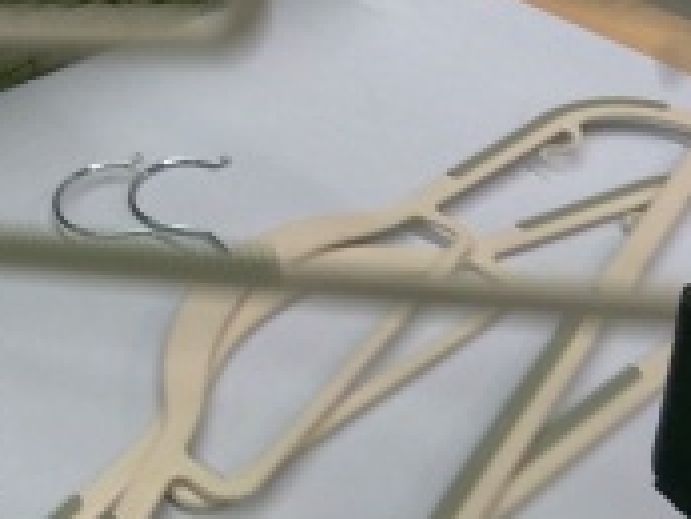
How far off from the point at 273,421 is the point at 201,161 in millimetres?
140

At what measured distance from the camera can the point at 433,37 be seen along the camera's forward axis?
47.1cm

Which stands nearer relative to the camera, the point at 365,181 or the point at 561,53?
the point at 365,181

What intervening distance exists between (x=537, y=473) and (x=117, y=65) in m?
0.29

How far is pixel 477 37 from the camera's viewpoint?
0.47 m

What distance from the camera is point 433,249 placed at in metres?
0.34

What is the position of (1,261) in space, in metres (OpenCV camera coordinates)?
(-0.129, 0.001, 0.314)

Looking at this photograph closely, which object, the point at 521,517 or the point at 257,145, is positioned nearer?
the point at 521,517

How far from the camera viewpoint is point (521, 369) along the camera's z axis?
0.30 m

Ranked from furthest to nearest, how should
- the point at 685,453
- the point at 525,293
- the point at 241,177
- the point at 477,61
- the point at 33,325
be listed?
the point at 477,61 > the point at 241,177 > the point at 525,293 > the point at 33,325 > the point at 685,453

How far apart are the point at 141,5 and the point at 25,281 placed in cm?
18.8

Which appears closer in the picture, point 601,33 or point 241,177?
point 241,177

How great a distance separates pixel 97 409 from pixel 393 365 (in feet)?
0.33

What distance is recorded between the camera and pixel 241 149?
38.6 centimetres

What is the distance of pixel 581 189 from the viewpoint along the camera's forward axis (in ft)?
1.25

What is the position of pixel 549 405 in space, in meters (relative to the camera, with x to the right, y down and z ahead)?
(0.065, 0.047, 0.289)

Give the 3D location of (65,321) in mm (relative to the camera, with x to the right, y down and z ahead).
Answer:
(-100, 22, 302)

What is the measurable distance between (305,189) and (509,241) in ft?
0.28

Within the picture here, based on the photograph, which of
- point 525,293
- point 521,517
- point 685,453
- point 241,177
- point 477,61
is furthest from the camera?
point 477,61

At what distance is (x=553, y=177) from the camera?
0.39 m

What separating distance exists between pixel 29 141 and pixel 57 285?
0.315 ft

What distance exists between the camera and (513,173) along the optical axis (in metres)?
0.39

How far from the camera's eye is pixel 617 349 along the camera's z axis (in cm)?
31.4
